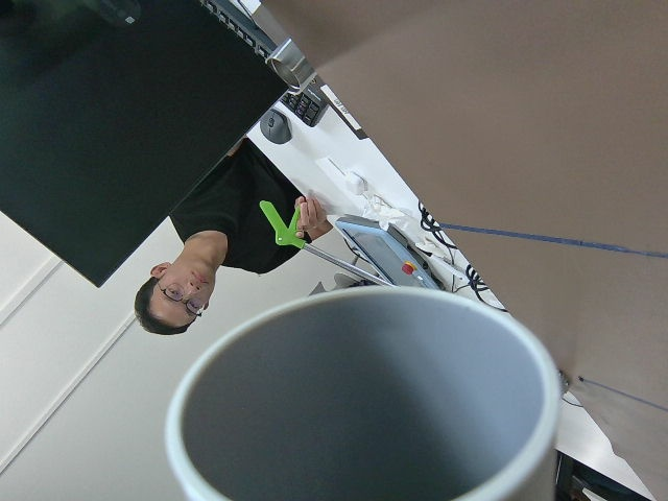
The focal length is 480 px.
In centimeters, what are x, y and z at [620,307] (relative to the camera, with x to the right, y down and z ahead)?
(34.1, 7.0, 57.6)

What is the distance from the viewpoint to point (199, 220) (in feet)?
4.78

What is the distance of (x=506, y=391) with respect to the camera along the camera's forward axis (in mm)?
123

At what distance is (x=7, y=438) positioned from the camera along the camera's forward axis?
7.012 feet

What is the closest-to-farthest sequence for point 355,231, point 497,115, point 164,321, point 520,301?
1. point 497,115
2. point 520,301
3. point 355,231
4. point 164,321

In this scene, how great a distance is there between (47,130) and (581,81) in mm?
507

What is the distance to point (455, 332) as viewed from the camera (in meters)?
0.13

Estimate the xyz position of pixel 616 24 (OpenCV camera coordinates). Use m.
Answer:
(0.179, -0.143, 0.306)

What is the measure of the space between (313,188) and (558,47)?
937mm

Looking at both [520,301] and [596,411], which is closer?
[520,301]

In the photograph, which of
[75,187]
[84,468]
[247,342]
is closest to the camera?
[247,342]

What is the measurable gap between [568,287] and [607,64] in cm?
35.5

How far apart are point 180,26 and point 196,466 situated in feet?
1.86

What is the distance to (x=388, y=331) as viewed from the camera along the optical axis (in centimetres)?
13.4

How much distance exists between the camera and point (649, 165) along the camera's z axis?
38.1 cm

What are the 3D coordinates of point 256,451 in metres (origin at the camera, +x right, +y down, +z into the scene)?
(-0.020, 0.052, 0.124)

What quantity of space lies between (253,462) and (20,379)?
8.180 feet

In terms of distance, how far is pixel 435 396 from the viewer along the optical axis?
0.14m

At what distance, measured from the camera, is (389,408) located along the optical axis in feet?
0.45

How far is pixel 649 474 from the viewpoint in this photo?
105.6 cm

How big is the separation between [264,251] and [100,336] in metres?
1.20

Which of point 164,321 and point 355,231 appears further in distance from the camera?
point 164,321

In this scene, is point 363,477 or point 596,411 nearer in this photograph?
point 363,477
